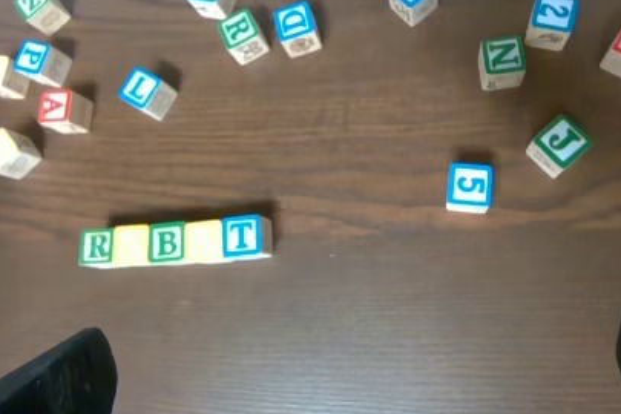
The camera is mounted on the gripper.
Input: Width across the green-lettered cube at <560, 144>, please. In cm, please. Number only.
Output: 3.7
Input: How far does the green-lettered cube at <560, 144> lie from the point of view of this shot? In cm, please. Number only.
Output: 35.3
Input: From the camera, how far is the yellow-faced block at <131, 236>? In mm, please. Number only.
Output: 391
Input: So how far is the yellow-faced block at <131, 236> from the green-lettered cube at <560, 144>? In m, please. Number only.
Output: 0.331
